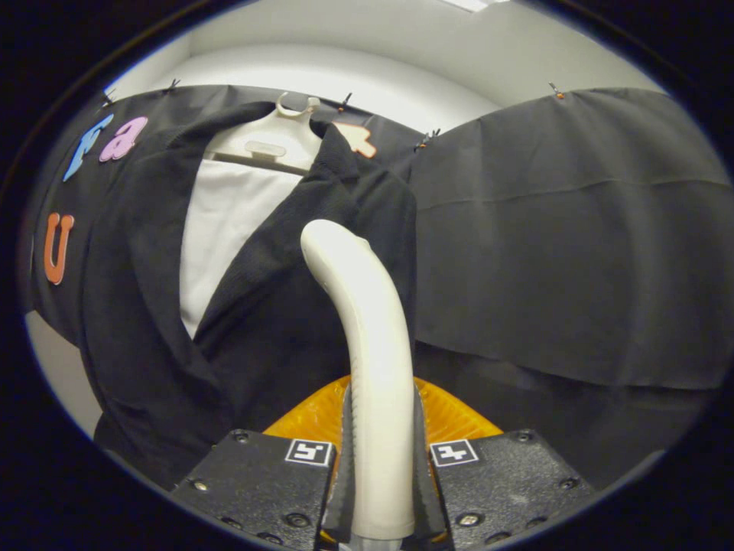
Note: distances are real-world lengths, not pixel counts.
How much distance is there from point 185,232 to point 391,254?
0.209 m

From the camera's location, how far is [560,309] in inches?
11.46

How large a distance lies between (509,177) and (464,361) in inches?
17.83

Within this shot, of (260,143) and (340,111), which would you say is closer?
(260,143)

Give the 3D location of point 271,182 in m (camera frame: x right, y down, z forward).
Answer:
(-0.093, -0.101, 0.207)

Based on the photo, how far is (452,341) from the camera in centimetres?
47.0

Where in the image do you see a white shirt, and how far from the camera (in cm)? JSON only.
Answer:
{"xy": [221, 222], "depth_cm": 18.9}

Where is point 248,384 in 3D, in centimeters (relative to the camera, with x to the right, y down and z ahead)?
(-10.9, 11.1, 18.3)

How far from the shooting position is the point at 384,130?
762mm

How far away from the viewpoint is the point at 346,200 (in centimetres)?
22.1

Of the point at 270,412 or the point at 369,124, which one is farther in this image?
the point at 369,124

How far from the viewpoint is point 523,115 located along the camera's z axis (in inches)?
14.94

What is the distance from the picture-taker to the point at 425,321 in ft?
1.811

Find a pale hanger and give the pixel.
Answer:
(267, 141)

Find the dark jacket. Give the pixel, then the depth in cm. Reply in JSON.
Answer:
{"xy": [259, 321], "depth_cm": 19.2}

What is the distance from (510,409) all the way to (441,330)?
24.6cm

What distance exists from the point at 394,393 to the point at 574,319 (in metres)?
0.345

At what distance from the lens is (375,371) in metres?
0.101

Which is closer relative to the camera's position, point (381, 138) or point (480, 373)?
point (480, 373)

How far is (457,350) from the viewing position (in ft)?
1.492
